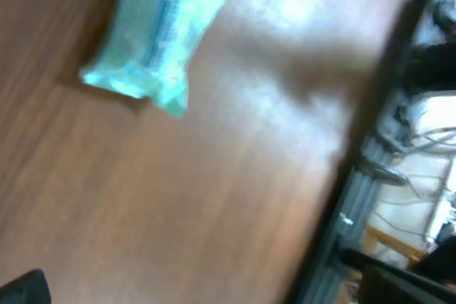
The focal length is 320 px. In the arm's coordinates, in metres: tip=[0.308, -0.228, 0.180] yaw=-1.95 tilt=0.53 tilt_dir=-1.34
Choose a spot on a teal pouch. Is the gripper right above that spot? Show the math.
Teal pouch: pixel (137, 66)
Going straight down, the gripper lands at: (107, 179)
Error right in the image: about 0.019 m
Error up in the image: about 0.087 m
Image right, in the arm's axes = (cos(yaw), sin(yaw)) = (cos(-1.95), sin(-1.95)) = (-0.370, -0.929)
Image up, in the arm's axes = (-sin(yaw), cos(yaw)) = (0.929, -0.370)
Move = error right * image right + error up * image up = 0.019 * (-0.370, -0.929) + 0.087 * (0.929, -0.370) = (0.074, -0.050) m
Target = tip + move = (0.308, -0.228) + (0.074, -0.050) = (0.382, -0.278) m
Distance to move = sqrt(0.074^2 + (-0.050)^2) = 0.089 m
Lined up (within 0.02 m)? 0.089 >= 0.02, so no
